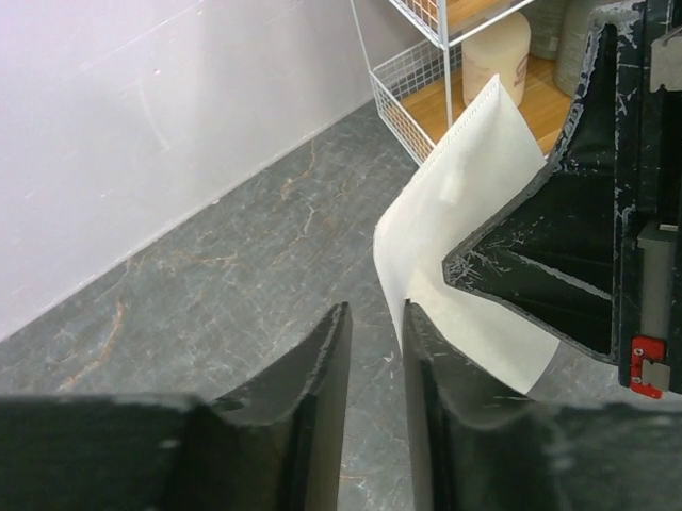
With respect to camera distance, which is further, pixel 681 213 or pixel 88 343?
pixel 88 343

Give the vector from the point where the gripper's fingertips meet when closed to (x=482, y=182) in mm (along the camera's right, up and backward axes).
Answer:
(37, 44, -7)

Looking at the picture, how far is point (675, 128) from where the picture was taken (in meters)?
0.10

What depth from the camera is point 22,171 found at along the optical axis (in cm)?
51.7

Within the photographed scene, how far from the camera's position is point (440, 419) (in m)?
0.07

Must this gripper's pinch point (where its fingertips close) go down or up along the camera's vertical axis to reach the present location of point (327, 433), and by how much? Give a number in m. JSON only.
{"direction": "down", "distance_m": 0.019}

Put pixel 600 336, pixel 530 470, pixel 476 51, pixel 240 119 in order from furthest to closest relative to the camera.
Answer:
pixel 240 119, pixel 476 51, pixel 600 336, pixel 530 470

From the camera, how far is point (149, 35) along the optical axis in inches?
18.93

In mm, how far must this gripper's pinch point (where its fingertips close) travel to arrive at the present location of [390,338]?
375

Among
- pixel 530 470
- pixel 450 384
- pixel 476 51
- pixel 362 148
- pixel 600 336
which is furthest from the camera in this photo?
pixel 362 148

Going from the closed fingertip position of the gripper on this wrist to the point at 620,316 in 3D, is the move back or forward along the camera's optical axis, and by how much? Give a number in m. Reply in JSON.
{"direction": "back", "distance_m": 0.033}

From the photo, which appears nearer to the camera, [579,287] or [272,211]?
[579,287]

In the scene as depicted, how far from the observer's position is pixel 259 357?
544 millimetres

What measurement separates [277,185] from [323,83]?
0.15 metres

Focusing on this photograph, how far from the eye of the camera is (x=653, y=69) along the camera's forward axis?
85 millimetres

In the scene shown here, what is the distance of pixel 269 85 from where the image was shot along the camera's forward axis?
0.59 metres

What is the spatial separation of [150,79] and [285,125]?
182 mm

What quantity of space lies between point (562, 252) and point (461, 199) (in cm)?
3.8

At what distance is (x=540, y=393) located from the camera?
1.472ft

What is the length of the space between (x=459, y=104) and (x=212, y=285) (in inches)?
16.17

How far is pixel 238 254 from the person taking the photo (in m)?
0.62

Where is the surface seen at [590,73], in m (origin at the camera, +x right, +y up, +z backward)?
(0.059, 0.043, -0.104)

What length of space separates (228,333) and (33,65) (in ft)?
1.09

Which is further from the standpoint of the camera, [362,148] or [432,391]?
[362,148]

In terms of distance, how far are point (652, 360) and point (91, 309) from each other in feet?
2.19

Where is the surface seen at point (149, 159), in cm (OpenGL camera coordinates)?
(-23.0, 11.7, -57.8)

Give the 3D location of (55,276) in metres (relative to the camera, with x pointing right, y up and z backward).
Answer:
(-0.370, -0.027, -0.630)
